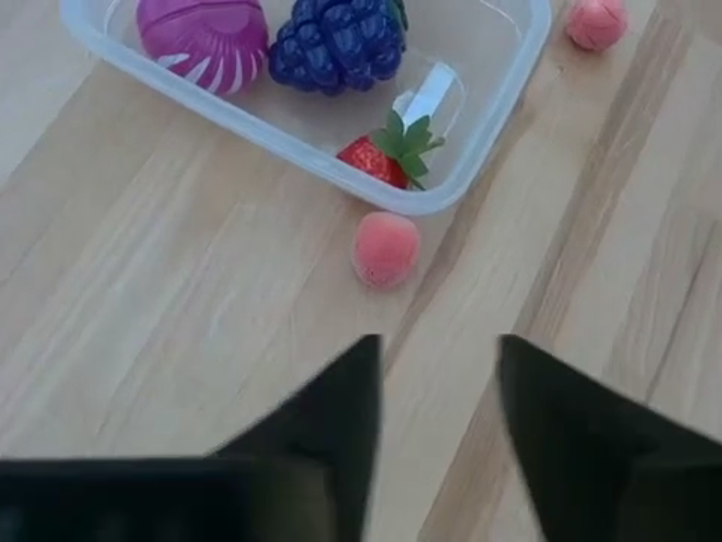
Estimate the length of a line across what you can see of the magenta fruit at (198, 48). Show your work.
Real size ≈ 5.0 cm
Edges: (145, 48), (268, 48)
Apparent size = 268 - 145 = 123 px
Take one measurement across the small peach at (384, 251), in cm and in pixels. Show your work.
Real size ≈ 2.7 cm
Edges: (354, 251), (418, 251)
Apparent size = 418 - 354 = 64 px
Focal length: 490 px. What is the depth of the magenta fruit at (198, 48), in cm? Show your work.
Distance = focal length · real size / apparent size = 490 · 5.0 / 123 = 19.9 cm
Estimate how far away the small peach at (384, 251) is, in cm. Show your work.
Distance = focal length · real size / apparent size = 490 · 2.7 / 64 = 20.7 cm
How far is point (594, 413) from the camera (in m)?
0.068
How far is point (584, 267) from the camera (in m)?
0.235
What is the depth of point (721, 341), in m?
0.234
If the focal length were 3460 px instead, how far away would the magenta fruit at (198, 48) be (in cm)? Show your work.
Distance = focal length · real size / apparent size = 3460 · 5.0 / 123 = 140.7 cm
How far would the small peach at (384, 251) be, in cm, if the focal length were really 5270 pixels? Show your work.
Distance = focal length · real size / apparent size = 5270 · 2.7 / 64 = 222.3 cm
